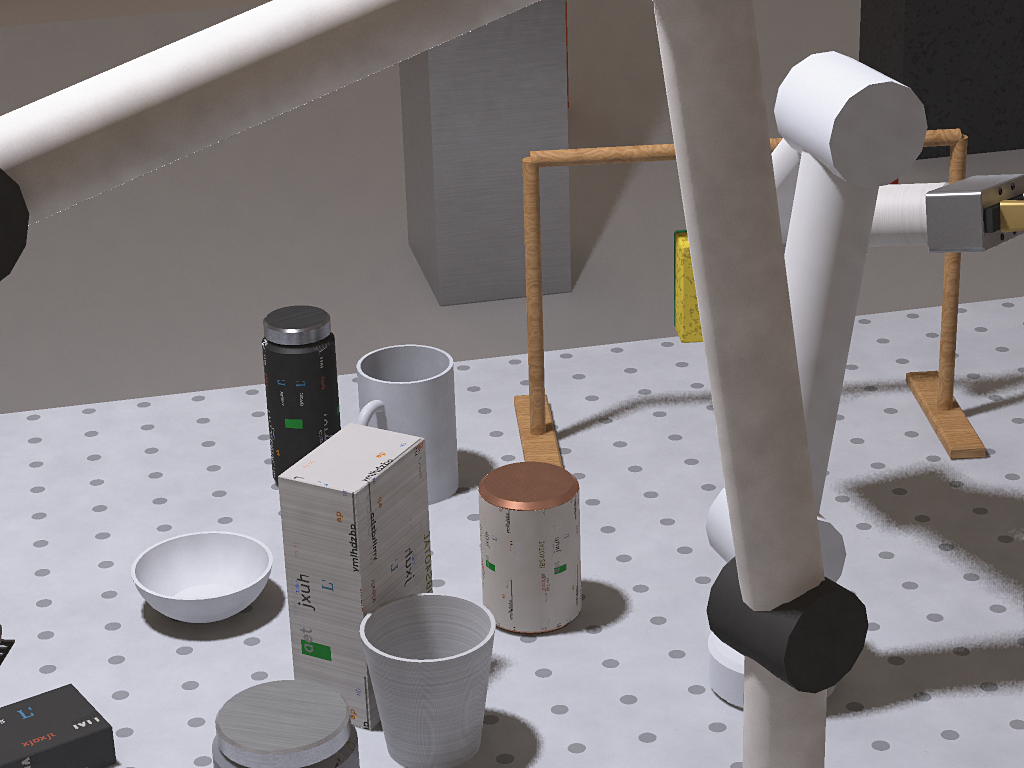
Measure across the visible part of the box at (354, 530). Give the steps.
Physical span ≈ 21.0 cm
Edges: (349, 423), (365, 728)
Span in the image = √((365 - 349)² + (728 - 423)²) = 305 px
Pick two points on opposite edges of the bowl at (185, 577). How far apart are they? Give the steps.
Physical span ≈ 10.7 cm
Edges: (131, 577), (268, 577)
Span in the image = 268 - 131 = 137 px
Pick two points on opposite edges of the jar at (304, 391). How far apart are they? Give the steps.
Physical span ≈ 5.9 cm
Edges: (266, 395), (337, 389)
Span in the image = √((337 - 266)² + (395 - 389)²) = 71 px
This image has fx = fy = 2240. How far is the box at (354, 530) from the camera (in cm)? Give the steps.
Depth = focal length × physical span / span in the image = 2240 × 21.0 / 305 = 154.2 cm
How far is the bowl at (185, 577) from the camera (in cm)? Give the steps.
Depth = focal length × physical span / span in the image = 2240 × 10.7 / 137 = 174.9 cm
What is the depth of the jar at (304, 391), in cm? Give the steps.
Depth = focal length × physical span / span in the image = 2240 × 5.9 / 71 = 186.1 cm
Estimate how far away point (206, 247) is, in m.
4.353
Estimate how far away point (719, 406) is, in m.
1.257
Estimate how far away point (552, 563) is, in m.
1.630
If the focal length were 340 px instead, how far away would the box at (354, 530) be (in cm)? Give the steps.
Depth = focal length × physical span / span in the image = 340 × 21.0 / 305 = 23.4 cm
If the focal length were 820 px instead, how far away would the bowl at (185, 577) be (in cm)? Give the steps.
Depth = focal length × physical span / span in the image = 820 × 10.7 / 137 = 64.0 cm
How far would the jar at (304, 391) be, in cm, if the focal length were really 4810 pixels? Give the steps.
Depth = focal length × physical span / span in the image = 4810 × 5.9 / 71 = 399.7 cm
